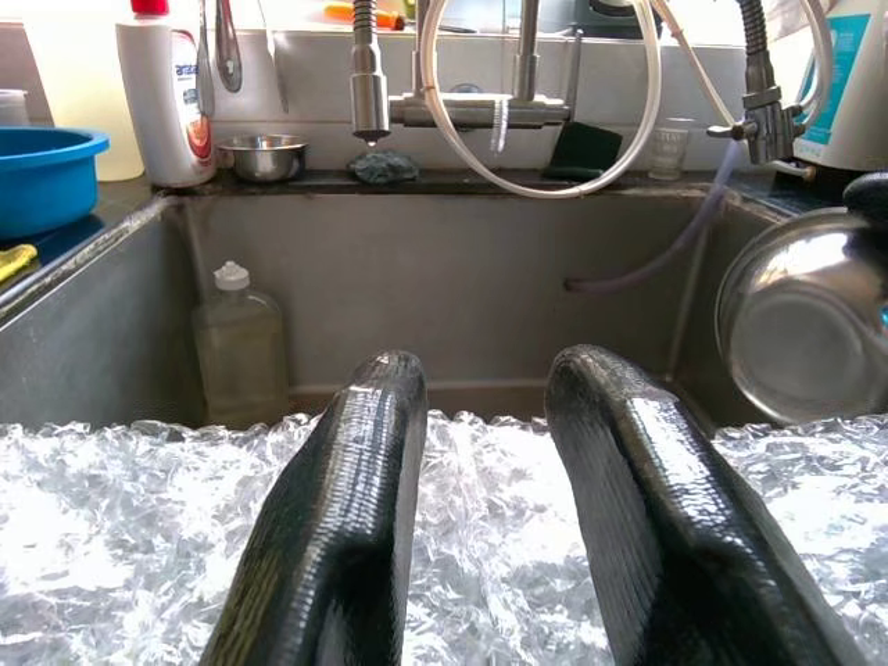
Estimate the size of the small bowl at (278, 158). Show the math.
True size ~ 6.4 cm
Edges: (233, 158), (304, 158)
Size in the image = 304 - 233 = 71 px
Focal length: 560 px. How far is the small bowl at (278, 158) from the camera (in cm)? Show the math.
Distance = focal length * true size / size in the image = 560 * 6.4 / 71 = 50.5 cm
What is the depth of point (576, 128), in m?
0.574
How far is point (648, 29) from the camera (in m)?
0.543
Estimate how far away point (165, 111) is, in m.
0.464
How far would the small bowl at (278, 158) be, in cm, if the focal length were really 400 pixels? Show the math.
Distance = focal length * true size / size in the image = 400 * 6.4 / 71 = 36.1 cm
